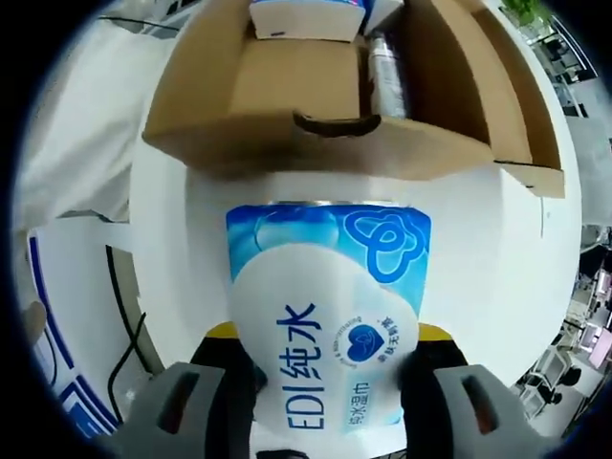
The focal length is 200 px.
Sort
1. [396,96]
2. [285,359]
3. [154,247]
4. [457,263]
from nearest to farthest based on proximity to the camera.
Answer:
[285,359] → [396,96] → [154,247] → [457,263]

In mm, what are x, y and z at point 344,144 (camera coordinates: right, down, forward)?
(9, -37, 78)

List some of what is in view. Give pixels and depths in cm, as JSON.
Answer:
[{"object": "shoe box", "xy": [286, 104], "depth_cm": 13.4}, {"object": "wet wipes pack", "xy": [328, 315], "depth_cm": 6.5}]

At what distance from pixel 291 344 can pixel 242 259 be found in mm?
38

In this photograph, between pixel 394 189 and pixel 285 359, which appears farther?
pixel 394 189

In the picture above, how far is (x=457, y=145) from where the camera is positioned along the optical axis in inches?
2.40

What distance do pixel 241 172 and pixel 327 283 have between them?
0.11 metres

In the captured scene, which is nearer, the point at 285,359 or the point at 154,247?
the point at 285,359

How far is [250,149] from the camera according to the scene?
0.08 meters

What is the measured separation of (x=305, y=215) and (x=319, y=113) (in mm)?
105

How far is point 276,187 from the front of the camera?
142 millimetres

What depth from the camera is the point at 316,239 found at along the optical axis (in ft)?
0.25

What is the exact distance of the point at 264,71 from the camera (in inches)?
5.05

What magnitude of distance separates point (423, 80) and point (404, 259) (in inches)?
5.03

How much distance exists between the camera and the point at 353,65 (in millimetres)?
135

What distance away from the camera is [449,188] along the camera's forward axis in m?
0.16

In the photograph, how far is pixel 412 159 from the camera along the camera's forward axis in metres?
0.09

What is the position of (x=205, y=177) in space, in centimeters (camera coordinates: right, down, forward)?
(-9.4, -4.4, 13.5)
